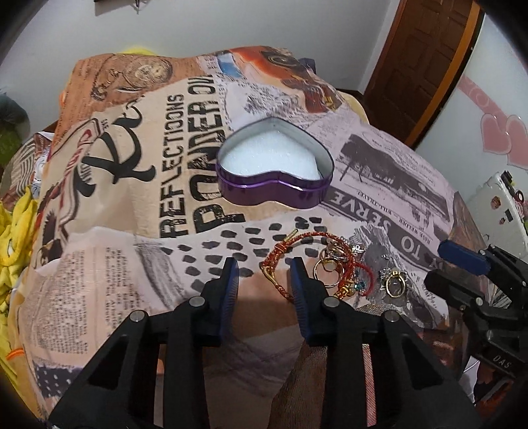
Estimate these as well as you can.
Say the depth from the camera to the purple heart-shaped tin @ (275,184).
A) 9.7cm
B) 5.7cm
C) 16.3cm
C
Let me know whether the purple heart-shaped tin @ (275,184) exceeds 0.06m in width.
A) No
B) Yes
B
